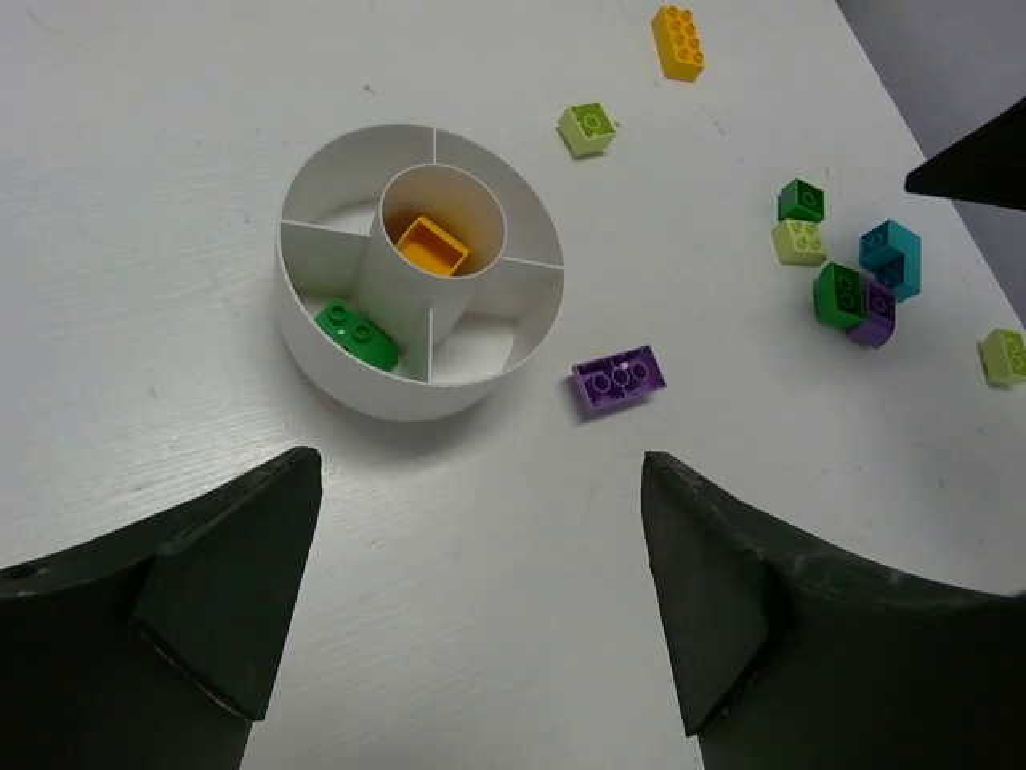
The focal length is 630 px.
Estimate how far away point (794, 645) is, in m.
0.071
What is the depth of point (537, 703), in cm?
35.7
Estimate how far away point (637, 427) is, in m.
0.438
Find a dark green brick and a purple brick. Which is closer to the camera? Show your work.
Dark green brick: at (839, 295), depth ≈ 52.5 cm
Purple brick: at (621, 377), depth ≈ 42.7 cm
Depths: 42.7 < 52.5
Answer: purple brick
